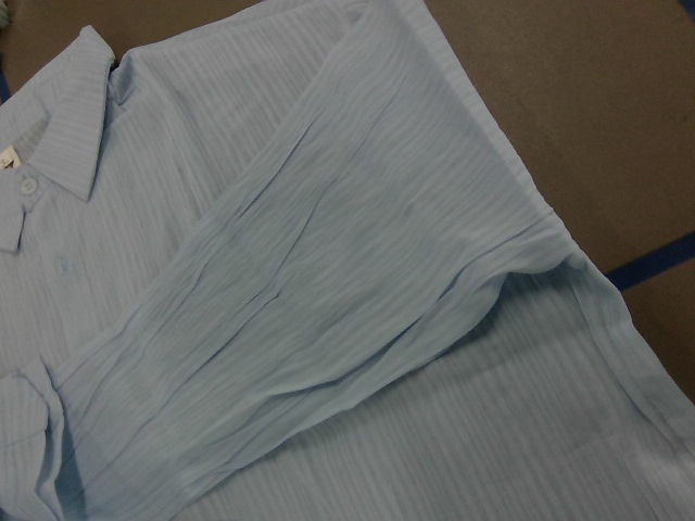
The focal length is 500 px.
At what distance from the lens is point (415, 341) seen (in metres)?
0.24

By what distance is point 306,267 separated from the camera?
272mm

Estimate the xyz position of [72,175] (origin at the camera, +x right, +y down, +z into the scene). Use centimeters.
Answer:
(-19.0, -5.8, 34.5)

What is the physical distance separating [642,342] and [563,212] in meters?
0.07

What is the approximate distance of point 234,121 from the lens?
12.20 inches

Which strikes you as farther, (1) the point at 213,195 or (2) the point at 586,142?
(1) the point at 213,195

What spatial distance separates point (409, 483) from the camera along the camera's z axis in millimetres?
234

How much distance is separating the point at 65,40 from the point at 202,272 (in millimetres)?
228

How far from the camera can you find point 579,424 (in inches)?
8.50

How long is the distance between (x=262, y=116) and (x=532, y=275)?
181 millimetres

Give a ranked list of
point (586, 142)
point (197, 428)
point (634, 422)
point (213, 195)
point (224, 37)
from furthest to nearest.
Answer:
point (224, 37) > point (213, 195) > point (197, 428) > point (586, 142) > point (634, 422)

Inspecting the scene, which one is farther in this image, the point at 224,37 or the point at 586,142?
the point at 224,37

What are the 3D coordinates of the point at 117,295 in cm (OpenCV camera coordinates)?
(-14.5, 2.3, 31.4)

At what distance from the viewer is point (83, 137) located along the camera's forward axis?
13.67 inches

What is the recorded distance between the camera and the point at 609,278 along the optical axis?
225 millimetres

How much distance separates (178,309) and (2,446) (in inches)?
5.60

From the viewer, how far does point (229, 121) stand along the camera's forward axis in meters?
0.31

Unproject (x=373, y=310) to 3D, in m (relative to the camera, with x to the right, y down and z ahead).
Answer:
(0.012, 0.026, 0.254)

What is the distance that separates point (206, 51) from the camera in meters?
0.33

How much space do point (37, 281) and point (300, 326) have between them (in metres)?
0.20

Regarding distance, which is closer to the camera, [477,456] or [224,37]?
[477,456]

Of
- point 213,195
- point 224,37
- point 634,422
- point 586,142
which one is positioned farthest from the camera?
point 224,37

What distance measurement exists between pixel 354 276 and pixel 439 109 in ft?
0.32
